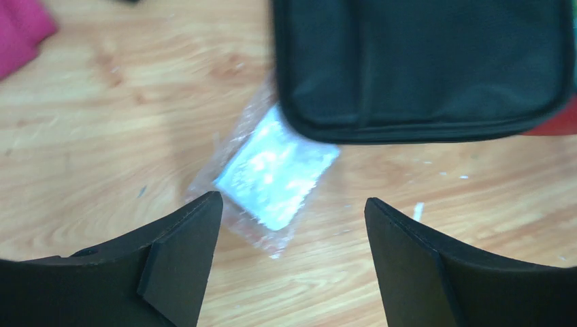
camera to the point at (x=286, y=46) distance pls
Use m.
0.239 m
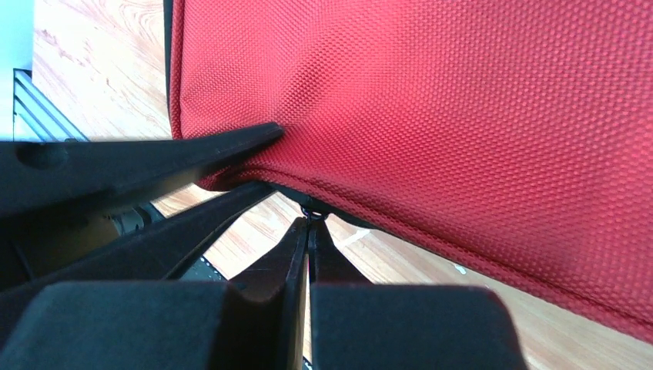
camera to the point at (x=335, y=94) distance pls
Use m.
0.121 m
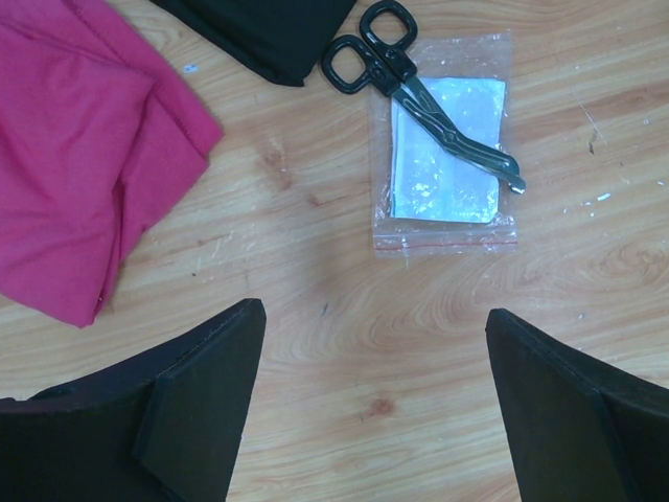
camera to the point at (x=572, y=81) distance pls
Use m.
0.271 m
